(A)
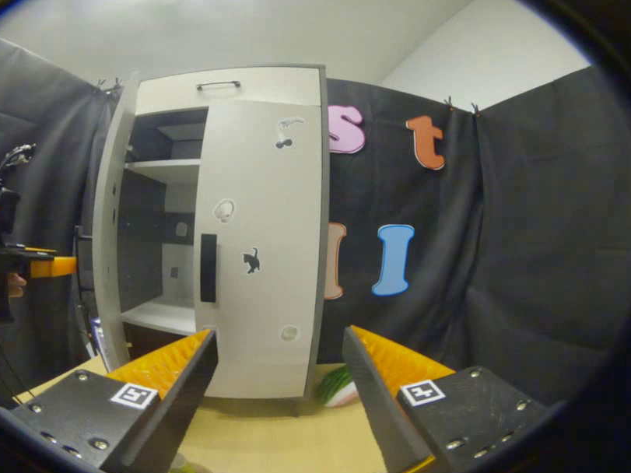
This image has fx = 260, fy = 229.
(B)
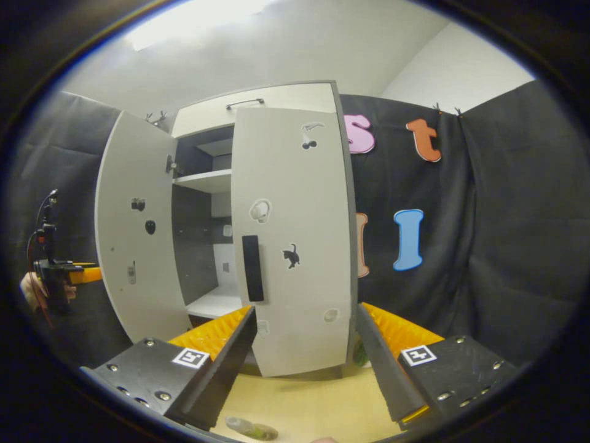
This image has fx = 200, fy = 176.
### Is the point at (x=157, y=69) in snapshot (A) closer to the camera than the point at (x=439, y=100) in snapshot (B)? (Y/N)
N

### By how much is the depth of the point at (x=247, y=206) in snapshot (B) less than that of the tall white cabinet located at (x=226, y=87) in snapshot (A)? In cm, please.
10.9 cm

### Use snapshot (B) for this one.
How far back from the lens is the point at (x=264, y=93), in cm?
46.7 cm

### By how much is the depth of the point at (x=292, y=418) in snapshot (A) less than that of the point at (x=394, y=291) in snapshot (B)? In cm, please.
23.6 cm

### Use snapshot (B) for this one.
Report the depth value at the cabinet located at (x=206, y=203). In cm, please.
69.7 cm

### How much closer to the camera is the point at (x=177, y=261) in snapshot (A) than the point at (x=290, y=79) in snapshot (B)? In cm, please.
85.2 cm

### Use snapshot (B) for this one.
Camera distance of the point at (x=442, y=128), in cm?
72.8 cm

